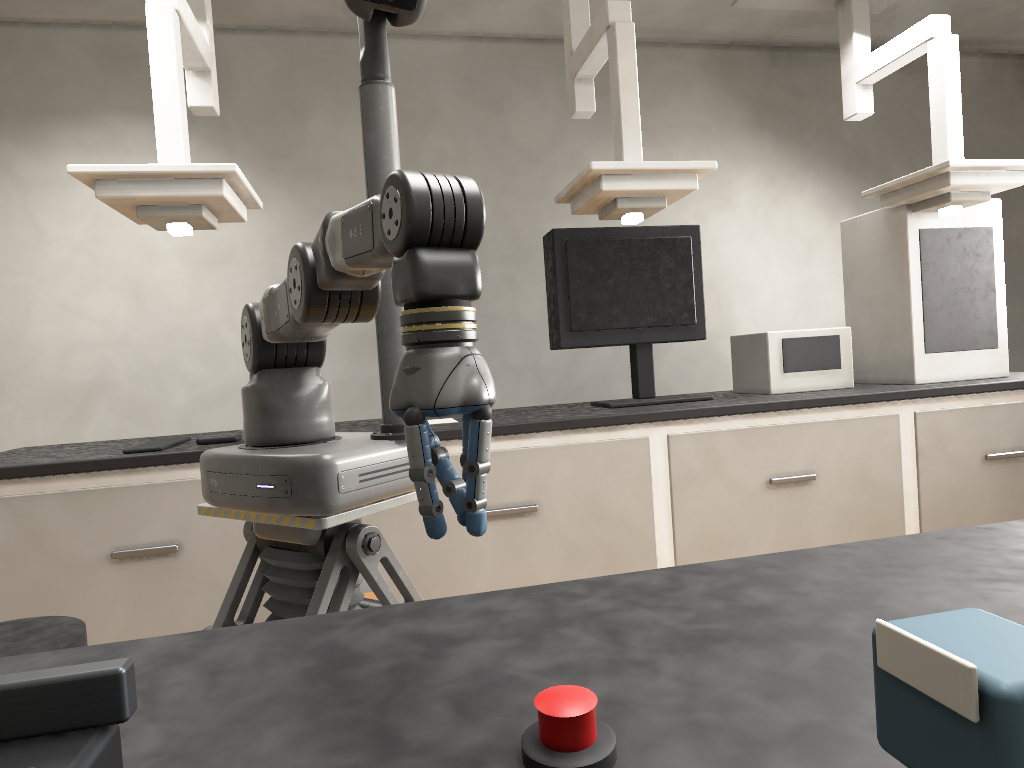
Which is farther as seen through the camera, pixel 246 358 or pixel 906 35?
pixel 906 35

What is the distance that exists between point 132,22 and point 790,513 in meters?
4.381

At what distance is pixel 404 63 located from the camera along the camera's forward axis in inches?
160.37

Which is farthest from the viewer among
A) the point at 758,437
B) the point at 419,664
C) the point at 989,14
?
the point at 989,14

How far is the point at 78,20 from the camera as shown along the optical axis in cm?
368.4

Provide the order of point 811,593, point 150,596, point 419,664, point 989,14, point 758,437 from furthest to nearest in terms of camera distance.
point 989,14
point 758,437
point 150,596
point 811,593
point 419,664

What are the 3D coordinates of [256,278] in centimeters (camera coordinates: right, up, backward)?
(-150.5, 62.2, -392.1)

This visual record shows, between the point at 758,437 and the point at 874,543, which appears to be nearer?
the point at 874,543

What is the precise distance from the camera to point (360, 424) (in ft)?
10.966

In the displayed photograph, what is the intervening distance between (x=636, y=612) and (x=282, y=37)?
4.255m

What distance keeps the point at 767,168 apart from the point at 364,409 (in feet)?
10.369

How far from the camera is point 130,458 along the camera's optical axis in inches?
99.87

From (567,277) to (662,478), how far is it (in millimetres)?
1081

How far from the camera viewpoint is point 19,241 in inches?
144.54

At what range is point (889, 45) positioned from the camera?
3576 mm

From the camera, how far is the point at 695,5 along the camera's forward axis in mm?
3967

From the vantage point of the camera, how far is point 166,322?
150.66 inches

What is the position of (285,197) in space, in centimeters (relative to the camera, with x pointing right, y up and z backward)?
(-134.3, 110.6, -394.7)

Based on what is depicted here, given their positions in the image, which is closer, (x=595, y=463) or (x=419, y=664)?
(x=419, y=664)

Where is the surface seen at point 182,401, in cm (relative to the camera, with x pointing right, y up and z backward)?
(-190.6, -10.1, -385.0)

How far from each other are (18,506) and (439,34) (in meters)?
3.377

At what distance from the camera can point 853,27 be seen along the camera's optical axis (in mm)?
3832

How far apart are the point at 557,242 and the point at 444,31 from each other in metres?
1.766
